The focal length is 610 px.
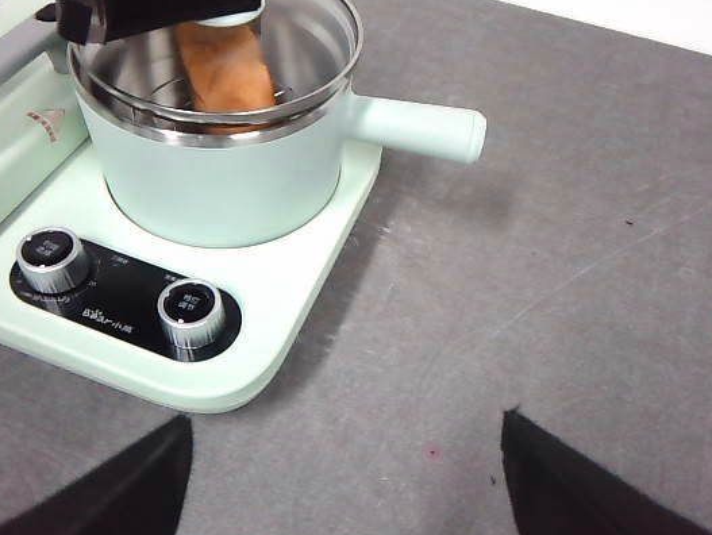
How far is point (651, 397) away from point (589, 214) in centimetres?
16.0

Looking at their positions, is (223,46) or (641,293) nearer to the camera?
(223,46)

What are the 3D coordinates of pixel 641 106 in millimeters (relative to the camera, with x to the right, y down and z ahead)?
(267, -151, 583)

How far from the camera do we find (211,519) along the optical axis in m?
0.320

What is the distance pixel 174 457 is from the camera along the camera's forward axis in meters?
0.108

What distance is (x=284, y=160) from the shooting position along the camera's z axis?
32.5 centimetres

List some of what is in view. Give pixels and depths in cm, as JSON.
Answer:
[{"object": "potato", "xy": [224, 66], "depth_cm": 33.8}]

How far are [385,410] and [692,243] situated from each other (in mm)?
285

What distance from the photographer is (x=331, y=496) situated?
0.334 metres

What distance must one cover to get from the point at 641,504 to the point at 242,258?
11.74 inches

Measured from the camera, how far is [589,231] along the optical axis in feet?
1.563

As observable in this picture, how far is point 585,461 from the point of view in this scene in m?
0.100

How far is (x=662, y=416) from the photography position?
15.07 inches

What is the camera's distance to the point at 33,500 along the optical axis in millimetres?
317

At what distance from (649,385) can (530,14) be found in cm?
44.2

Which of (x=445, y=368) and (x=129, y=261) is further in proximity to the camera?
(x=445, y=368)

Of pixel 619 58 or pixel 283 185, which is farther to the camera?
pixel 619 58

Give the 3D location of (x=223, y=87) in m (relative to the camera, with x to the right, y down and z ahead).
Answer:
(-0.073, -0.100, 0.340)
